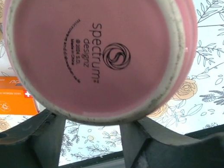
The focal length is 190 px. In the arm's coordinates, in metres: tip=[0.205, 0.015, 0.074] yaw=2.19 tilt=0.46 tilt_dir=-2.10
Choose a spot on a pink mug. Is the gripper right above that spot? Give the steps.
Pink mug: at (100, 46)
Going straight down, the gripper lands at: (104, 69)
Offset right in the image: about 0.016 m (as if seen from straight overhead; perspective puts the point's pixel left of the landing spot)
Offset up in the image: about 0.061 m
Image right, in the arm's axes = (cos(yaw), sin(yaw)) = (cos(2.19), sin(2.19)) = (-0.580, 0.814)
Image up, in the arm's axes = (-sin(yaw), cos(yaw)) = (-0.814, -0.580)
Move = offset right * image right + offset up * image up = 0.016 * (-0.580, 0.814) + 0.061 * (-0.814, -0.580) = (-0.059, -0.022) m
New position = tip + move = (0.205, 0.015) + (-0.059, -0.022) = (0.146, -0.007) m
Length of the move = sqrt((-0.059)^2 + (-0.022)^2) = 0.063 m
Lined up (within 0.02 m)? 0.063 >= 0.02, so no
